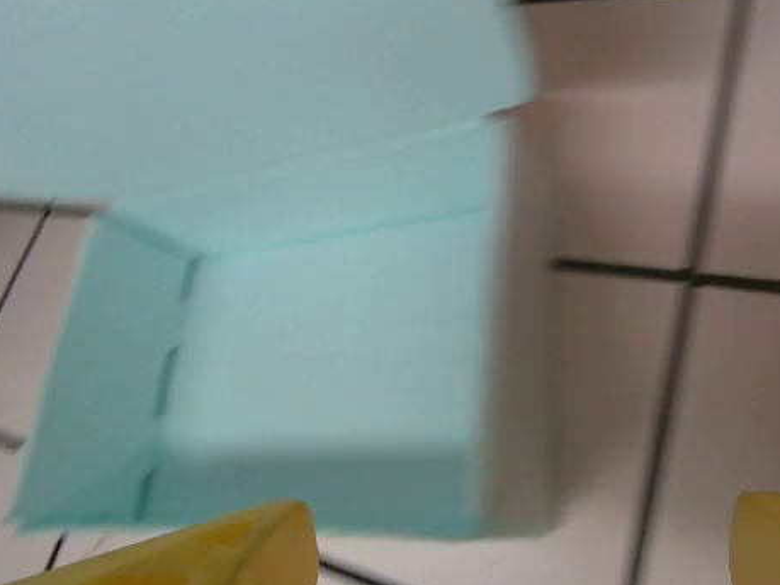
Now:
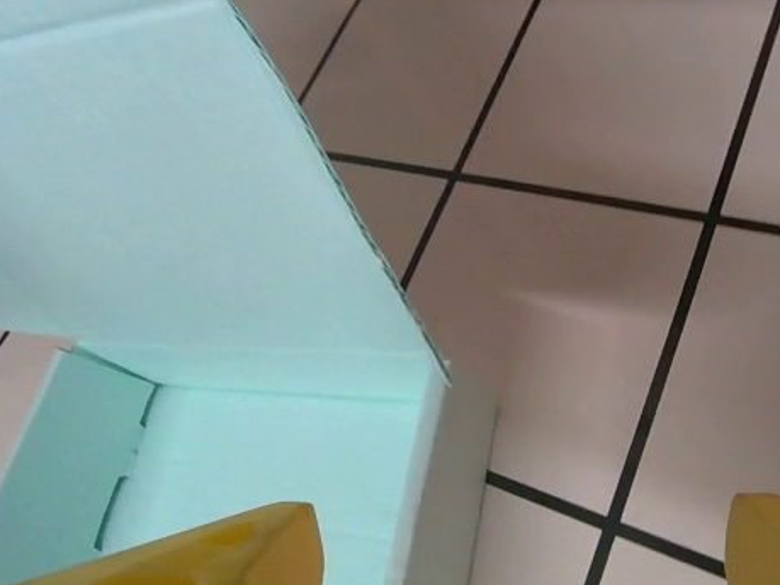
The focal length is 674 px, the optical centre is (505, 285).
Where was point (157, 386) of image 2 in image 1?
[194, 260]
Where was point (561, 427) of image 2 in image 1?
[623, 202]
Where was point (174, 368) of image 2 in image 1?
[214, 223]
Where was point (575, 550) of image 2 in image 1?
[657, 308]
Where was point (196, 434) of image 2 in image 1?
[242, 296]
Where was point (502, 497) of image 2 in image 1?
[572, 278]
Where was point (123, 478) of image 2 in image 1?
[174, 349]
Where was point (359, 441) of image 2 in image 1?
[414, 262]
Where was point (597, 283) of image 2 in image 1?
[636, 66]
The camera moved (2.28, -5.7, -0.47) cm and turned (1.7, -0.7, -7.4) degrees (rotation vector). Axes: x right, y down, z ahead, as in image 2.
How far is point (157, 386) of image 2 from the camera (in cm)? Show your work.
Match in image 1: (194, 260)
Lens distortion: small
With the camera's turn undone = (194, 260) rotated by (-1.7, 0.7, 7.4) degrees = (209, 241)
Parallax in y = 241 - 386 = -145 px
Pixels from centre = 241 - 285 = -44 px
Depth = (focal length * move down - pixels from centre * move ahead) / parallax = (674 * (-5.7) - (-44) * (-0.47)) / (-145) = (-3841.8 - 20.68) / (-145) = -3862.48 / (-145) = 26.6 cm
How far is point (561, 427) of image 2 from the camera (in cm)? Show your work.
Match in image 1: (623, 202)
Lens distortion: small
With the camera's turn undone = (623, 202) rotated by (-1.7, 0.7, 7.4) degrees = (640, 238)
Parallax in y = 238 - 427 = -189 px
Pixels from centre = 238 - 285 = -47 px
Depth = (focal length * move down - pixels from centre * move ahead) / parallax = (674 * (-5.7) - (-47) * (-0.47)) / (-189) = (-3841.8 - 22.09) / (-189) = -3863.89 / (-189) = 20.4 cm
